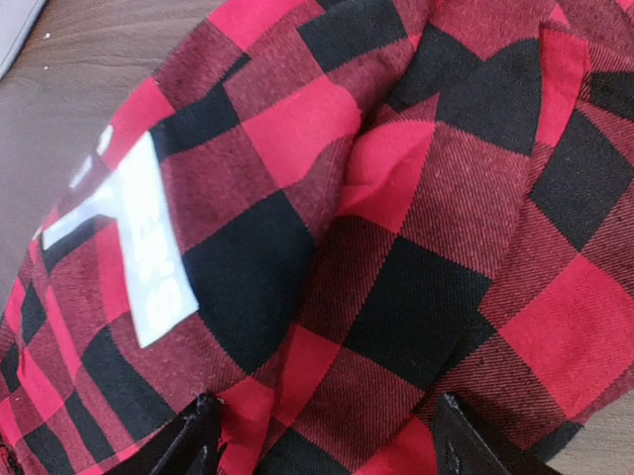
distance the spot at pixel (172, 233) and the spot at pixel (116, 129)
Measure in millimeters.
70 millimetres
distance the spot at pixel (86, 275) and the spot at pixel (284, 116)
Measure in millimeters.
95 millimetres
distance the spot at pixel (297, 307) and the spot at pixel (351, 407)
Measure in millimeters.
36 millimetres
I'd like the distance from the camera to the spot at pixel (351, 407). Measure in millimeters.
94 millimetres
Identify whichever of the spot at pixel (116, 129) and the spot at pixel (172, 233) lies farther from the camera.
the spot at pixel (116, 129)
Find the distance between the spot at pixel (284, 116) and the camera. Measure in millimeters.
106 millimetres
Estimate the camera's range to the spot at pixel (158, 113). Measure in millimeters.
121 millimetres
